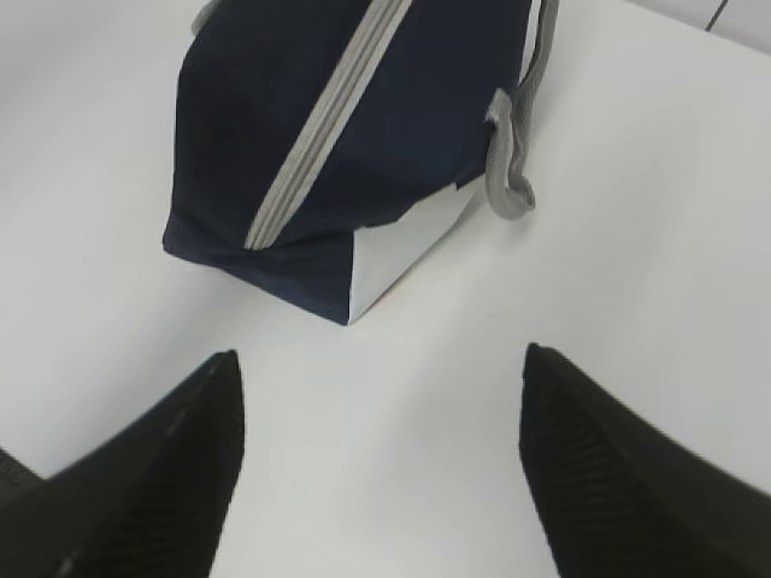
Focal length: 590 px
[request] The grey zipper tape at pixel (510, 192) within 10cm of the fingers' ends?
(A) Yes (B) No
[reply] (B) No
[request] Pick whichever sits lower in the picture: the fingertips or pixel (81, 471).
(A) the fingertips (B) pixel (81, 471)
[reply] (B) pixel (81, 471)
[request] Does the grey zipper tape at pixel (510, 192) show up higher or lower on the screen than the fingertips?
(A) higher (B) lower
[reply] (A) higher
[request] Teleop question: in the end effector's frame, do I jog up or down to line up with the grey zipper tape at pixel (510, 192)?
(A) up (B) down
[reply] (B) down
